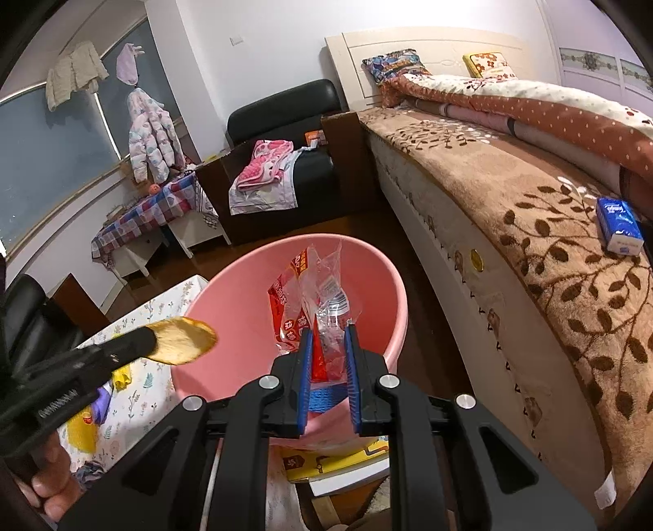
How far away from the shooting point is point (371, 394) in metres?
0.073

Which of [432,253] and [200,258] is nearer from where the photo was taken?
[432,253]

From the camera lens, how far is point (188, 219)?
141.1 cm

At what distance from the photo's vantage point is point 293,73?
55.32 inches

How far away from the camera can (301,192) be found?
1.233 meters

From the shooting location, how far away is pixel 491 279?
1.036ft

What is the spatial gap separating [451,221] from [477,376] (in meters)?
0.319

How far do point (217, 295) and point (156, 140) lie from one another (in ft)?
5.709

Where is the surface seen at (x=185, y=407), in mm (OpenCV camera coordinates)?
(-43, 42, 59)

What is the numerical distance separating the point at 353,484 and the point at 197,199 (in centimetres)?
144.5

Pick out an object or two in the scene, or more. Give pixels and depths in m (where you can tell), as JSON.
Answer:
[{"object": "blue tissue pack", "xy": [618, 225]}, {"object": "bed", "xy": [531, 213], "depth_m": 0.231}]

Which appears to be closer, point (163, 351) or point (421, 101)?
point (163, 351)

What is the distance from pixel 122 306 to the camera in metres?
1.467

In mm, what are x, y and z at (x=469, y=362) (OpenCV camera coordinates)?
(311, 205, 464)

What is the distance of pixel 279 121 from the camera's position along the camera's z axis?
1.439 meters

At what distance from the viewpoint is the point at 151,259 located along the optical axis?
1.898 meters

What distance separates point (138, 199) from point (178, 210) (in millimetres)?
617

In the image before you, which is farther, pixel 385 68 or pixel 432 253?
pixel 385 68
